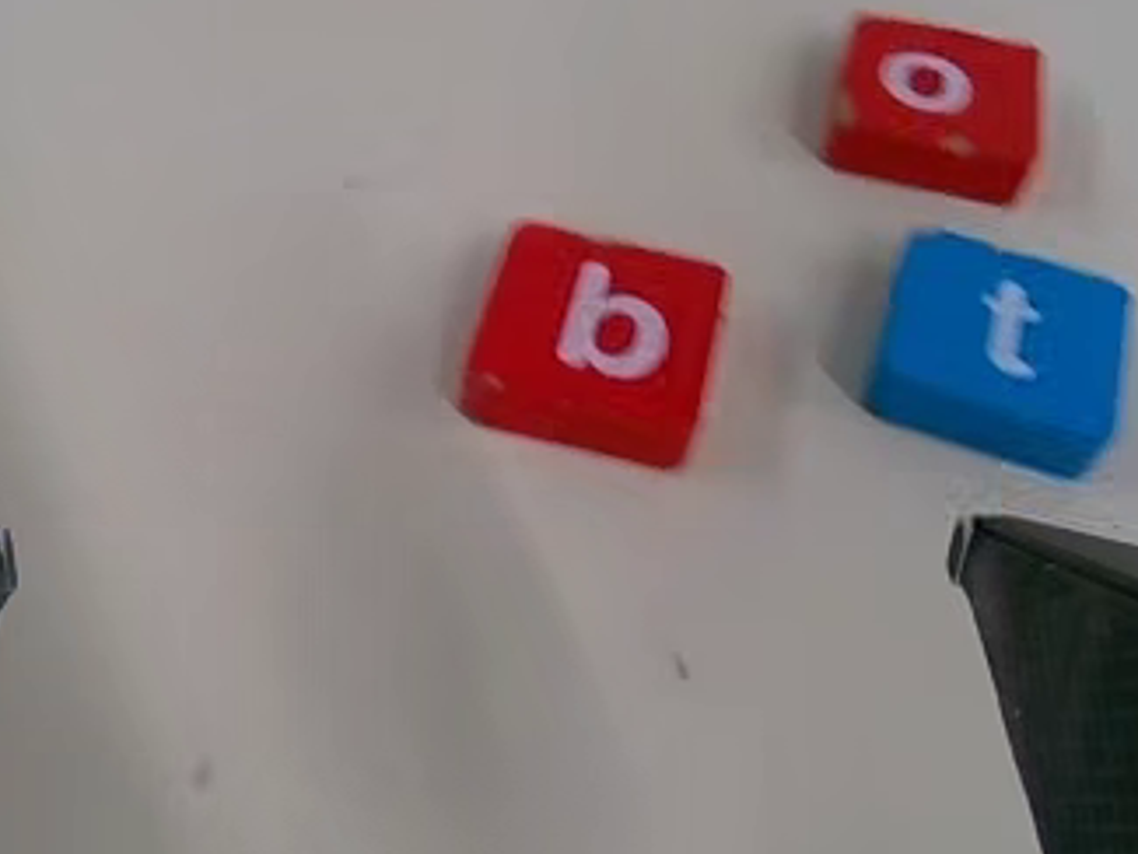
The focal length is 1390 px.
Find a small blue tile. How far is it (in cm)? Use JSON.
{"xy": [1006, 348], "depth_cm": 18.6}
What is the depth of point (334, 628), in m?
0.177
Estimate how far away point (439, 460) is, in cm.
19.1
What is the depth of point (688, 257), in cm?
19.3
